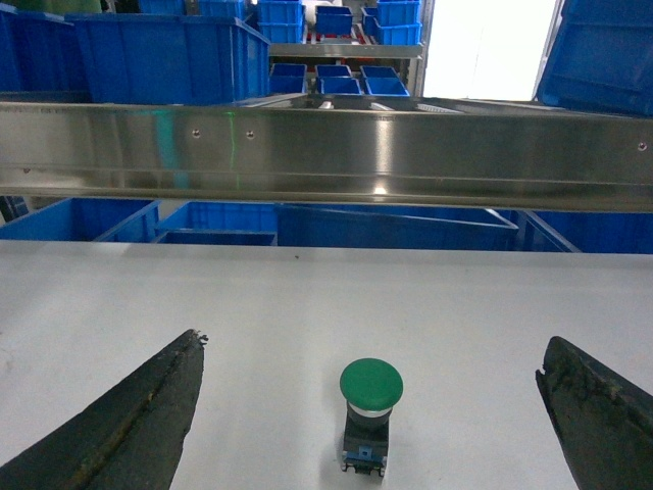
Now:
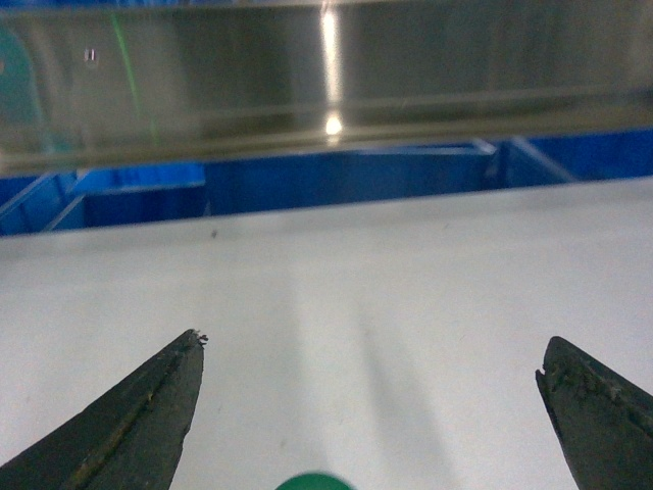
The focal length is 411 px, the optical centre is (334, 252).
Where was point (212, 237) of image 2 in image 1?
[296, 258]
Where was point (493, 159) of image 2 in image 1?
[517, 233]
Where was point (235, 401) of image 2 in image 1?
[308, 360]
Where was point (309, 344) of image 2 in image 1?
[360, 333]
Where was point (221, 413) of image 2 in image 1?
[300, 366]
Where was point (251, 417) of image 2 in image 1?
[319, 370]
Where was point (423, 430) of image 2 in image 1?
[434, 390]
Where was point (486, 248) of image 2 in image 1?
[494, 287]
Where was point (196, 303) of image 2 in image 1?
[282, 301]
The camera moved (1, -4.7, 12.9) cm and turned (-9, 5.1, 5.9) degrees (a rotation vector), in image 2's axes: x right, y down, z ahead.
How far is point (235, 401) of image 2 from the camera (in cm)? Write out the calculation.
In image 1: (308, 360)
Lens distortion: small
Without the rotation = (308, 360) rotated by (9, -5.1, -5.9) degrees = (280, 298)
Shift in y = 298 - 401 = -103 px
Pixels from centre = 298 - 252 = 46 px
Depth = (focal length * move down - pixels from centre * move ahead) / shift = (411 * (-4.7) - 46 * 12.9) / (-103) = (-1931.7 - 593.4) / (-103) = -2525.1 / (-103) = 24.5 cm
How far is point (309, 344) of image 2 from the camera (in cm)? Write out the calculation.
In image 1: (360, 333)
Lens distortion: small
Without the rotation = (360, 333) rotated by (9, -5.1, -5.9) degrees = (328, 266)
Shift in y = 266 - 344 = -78 px
Pixels from centre = 266 - 252 = 14 px
Depth = (focal length * move down - pixels from centre * move ahead) / shift = (411 * (-4.7) - 14 * 12.9) / (-78) = (-1931.7 - 180.6) / (-78) = -2112.3 / (-78) = 27.1 cm
